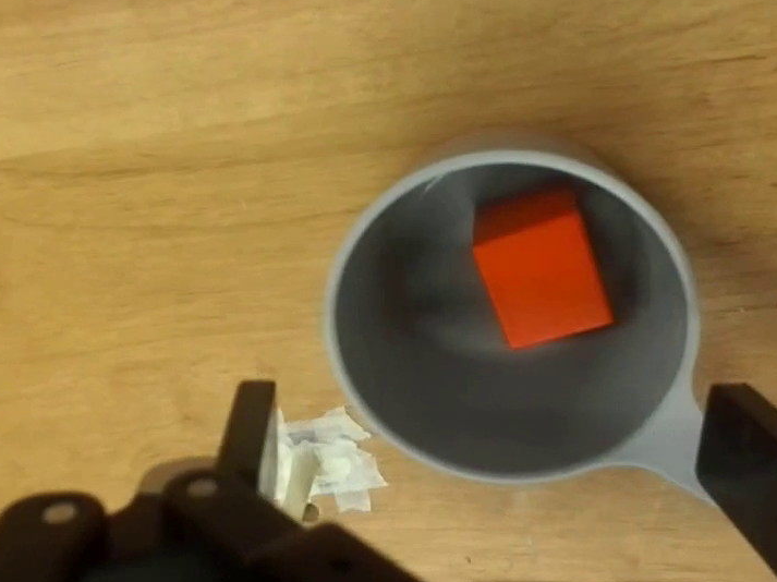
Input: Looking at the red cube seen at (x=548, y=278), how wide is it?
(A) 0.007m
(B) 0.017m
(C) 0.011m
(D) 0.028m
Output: D
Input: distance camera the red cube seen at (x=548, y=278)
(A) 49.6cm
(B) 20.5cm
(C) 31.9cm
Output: B
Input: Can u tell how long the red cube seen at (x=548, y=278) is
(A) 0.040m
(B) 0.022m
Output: A
